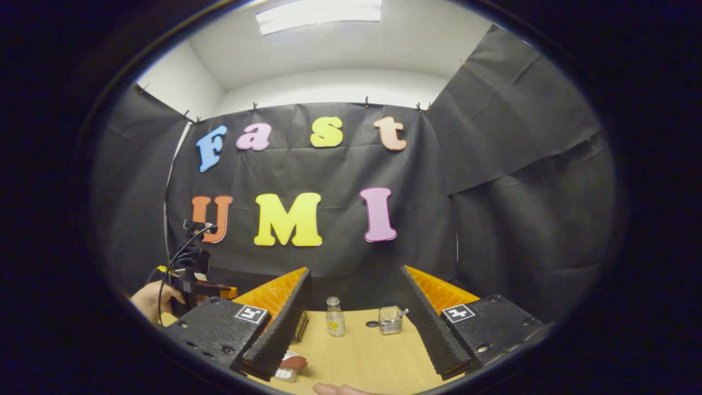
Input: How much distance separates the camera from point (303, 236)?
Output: ~0.842 m
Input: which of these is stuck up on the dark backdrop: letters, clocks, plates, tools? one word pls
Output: letters
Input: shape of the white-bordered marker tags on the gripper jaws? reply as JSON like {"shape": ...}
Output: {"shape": "square"}
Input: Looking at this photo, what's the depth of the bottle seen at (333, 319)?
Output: ~0.442 m
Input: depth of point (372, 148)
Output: ~0.994 m
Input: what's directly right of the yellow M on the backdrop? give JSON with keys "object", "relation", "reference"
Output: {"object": "purple letter I", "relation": "right of", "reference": "yellow letter M"}
